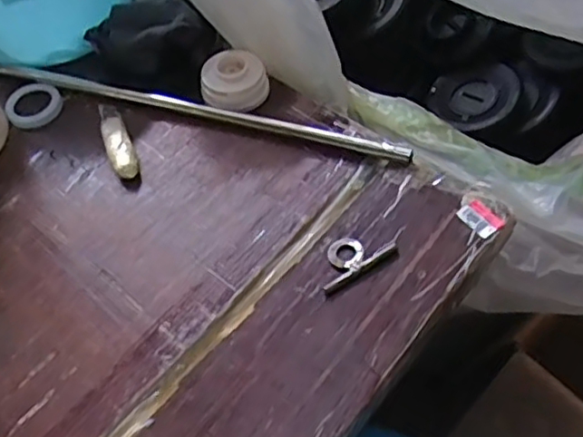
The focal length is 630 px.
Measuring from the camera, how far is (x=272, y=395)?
1.491 ft

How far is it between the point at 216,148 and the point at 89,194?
0.13 metres

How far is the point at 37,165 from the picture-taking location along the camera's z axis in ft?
1.99

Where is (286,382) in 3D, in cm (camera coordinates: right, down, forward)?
(-0.4, 12.0, 46.0)

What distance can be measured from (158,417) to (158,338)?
2.43 inches

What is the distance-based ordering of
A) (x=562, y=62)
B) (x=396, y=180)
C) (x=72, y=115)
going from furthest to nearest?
1. (x=562, y=62)
2. (x=72, y=115)
3. (x=396, y=180)

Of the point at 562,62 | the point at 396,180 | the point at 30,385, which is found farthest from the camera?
the point at 562,62

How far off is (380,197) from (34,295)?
30.7cm

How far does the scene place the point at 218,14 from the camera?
2.026 feet

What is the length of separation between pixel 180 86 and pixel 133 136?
0.266 feet

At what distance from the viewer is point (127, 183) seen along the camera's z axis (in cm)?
58.6

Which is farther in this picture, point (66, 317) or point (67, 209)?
point (67, 209)

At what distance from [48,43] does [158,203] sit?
23.3 centimetres

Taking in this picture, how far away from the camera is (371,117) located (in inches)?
25.67

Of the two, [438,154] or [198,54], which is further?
[198,54]

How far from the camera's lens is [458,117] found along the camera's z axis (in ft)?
2.83

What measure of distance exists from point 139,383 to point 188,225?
0.14 meters

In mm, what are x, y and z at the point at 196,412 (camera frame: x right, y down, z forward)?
(-69, 141, 455)

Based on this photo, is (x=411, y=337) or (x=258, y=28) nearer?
(x=411, y=337)

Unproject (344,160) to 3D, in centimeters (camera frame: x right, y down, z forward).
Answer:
(5.0, -5.4, 59.0)

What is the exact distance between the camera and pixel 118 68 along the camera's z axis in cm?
64.8

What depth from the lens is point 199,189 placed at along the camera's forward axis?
57.4cm

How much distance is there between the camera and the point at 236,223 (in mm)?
549
